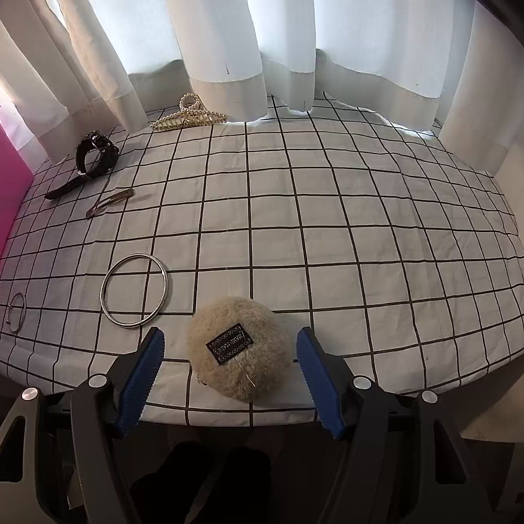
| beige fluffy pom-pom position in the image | (239,348) |
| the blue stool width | Not in frame. |
